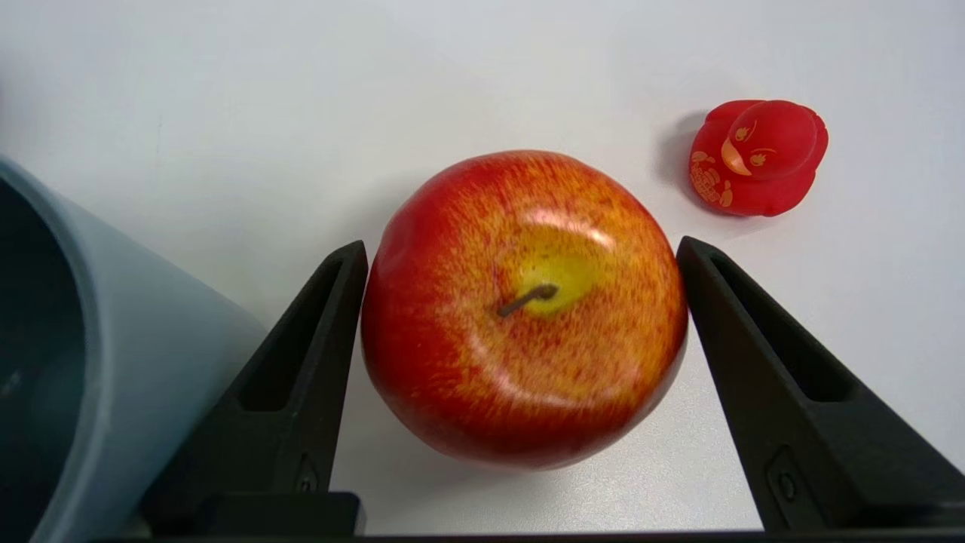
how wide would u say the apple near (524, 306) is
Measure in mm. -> Approximately 65 mm.
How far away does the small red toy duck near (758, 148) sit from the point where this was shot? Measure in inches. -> It's 6.5 in away.
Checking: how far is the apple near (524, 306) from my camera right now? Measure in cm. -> Roughly 9.0 cm.
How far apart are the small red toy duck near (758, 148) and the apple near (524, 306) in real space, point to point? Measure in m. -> ~0.124 m
